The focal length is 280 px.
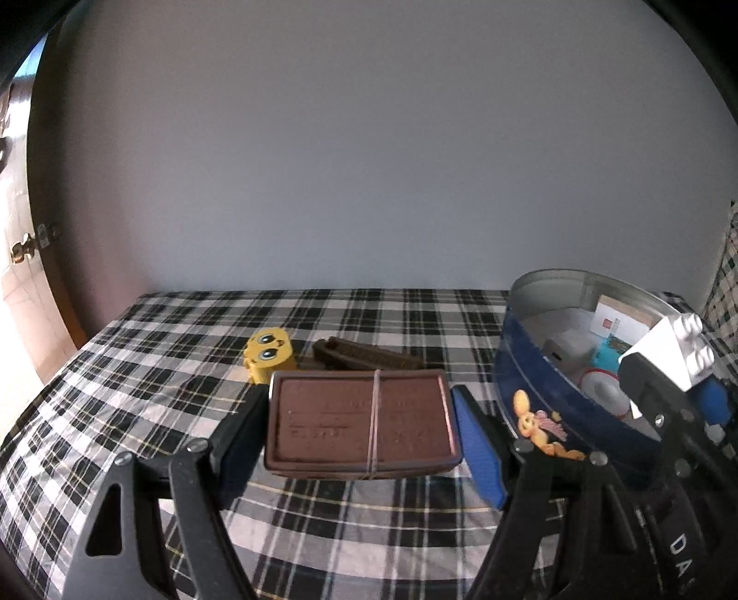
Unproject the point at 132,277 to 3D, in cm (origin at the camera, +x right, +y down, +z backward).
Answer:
(-47.3, -8.0, -44.1)

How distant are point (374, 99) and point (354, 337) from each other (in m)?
0.286

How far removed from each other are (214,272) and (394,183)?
0.309 metres

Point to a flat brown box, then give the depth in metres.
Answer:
(364, 423), 0.098 metres

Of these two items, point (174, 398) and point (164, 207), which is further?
point (164, 207)

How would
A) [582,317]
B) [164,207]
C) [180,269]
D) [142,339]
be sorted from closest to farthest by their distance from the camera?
[582,317] < [142,339] < [164,207] < [180,269]

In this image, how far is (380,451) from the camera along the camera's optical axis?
0.091 meters

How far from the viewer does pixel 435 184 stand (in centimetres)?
31.3

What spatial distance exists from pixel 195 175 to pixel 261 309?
0.237 meters

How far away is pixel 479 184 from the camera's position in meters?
0.304

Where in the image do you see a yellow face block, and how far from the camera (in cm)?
(270, 353), 22.2 cm

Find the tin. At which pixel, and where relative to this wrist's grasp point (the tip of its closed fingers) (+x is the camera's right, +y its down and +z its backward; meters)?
(544, 396), offset (0.112, 0.014, -0.009)

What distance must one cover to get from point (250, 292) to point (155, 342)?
16.5 cm

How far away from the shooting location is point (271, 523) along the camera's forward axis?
0.128 m

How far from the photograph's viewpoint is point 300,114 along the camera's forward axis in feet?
0.934

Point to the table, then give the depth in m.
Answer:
(138,369), 0.252 m

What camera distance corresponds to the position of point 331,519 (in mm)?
132

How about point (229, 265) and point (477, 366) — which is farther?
point (229, 265)

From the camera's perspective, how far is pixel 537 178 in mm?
283

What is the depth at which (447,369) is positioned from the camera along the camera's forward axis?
0.792 ft

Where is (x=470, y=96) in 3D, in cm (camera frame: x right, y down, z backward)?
(13.3, -26.5, -24.4)
